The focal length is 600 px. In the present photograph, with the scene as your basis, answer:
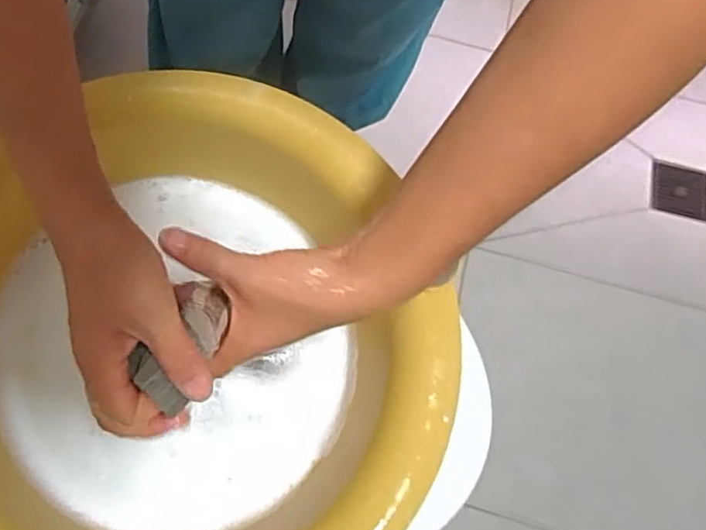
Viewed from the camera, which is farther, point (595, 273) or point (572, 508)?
point (595, 273)

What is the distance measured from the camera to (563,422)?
3.811 ft

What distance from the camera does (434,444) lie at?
1.332ft

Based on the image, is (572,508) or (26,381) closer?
(26,381)

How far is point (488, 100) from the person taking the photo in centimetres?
30.3

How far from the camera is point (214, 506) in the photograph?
1.428ft

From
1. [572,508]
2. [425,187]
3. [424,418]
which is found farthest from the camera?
[572,508]

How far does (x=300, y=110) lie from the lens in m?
0.438

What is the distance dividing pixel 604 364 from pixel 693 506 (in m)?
0.233

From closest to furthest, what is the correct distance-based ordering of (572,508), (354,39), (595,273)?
1. (354,39)
2. (572,508)
3. (595,273)

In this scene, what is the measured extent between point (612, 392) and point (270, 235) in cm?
84.9

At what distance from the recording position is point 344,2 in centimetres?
59.4

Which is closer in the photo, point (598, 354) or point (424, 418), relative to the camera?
point (424, 418)

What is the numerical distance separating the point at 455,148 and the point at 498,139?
0.023 meters

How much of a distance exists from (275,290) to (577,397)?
967mm

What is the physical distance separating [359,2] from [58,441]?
473 mm

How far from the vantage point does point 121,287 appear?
0.284 meters

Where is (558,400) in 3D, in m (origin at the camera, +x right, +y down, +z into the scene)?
(0.335, 0.231, 1.175)

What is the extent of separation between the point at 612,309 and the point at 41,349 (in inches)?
40.13

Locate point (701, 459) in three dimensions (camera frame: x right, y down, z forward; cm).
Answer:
(50.3, 28.7, 107.7)

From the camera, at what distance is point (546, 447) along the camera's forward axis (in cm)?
114.8

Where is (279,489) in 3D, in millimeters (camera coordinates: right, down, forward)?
(-59, 163, 451)

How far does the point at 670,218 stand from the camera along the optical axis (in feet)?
4.018
